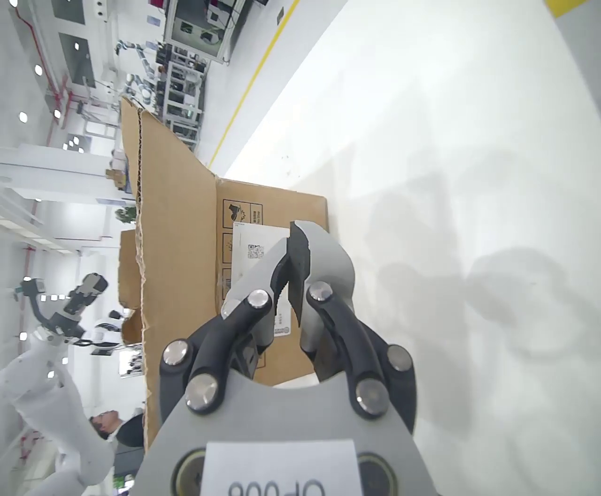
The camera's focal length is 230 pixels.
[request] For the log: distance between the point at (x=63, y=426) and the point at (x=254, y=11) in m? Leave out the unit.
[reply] 3.604
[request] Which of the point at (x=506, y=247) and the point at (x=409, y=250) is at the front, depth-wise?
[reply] point at (x=506, y=247)
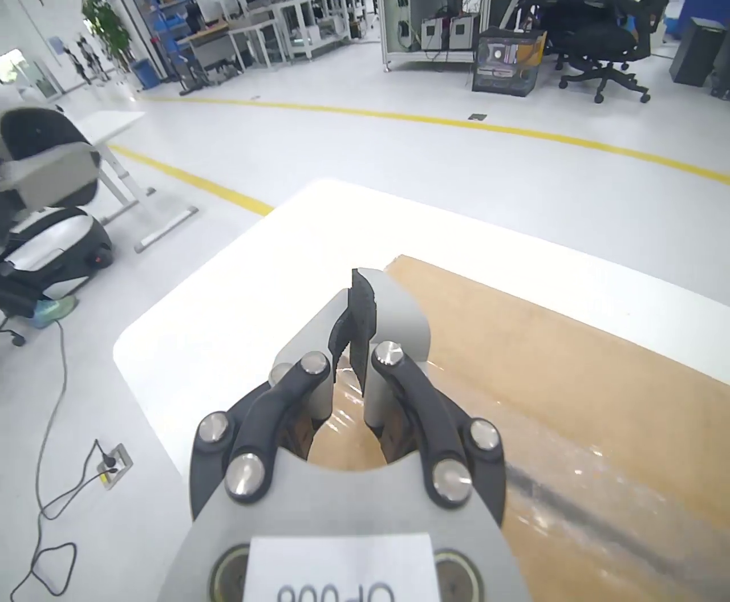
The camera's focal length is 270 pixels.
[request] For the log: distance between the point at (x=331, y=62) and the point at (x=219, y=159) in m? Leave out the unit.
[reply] 2.520
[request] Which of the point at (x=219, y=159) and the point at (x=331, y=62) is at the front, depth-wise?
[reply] point at (x=219, y=159)
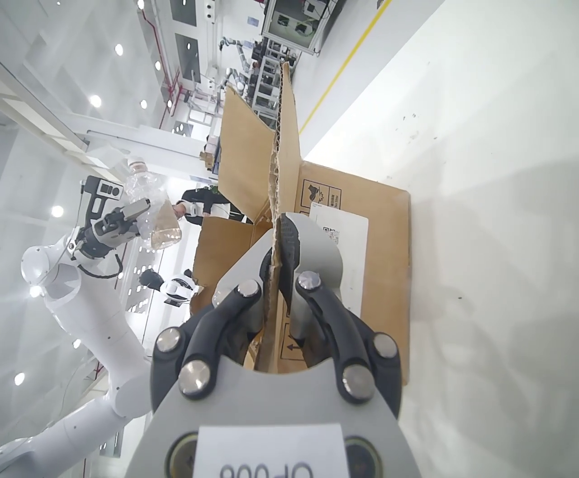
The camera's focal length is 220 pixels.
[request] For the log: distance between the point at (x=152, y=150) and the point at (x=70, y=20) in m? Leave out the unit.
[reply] 2.552
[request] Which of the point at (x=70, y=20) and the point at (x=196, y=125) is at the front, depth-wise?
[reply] point at (x=70, y=20)
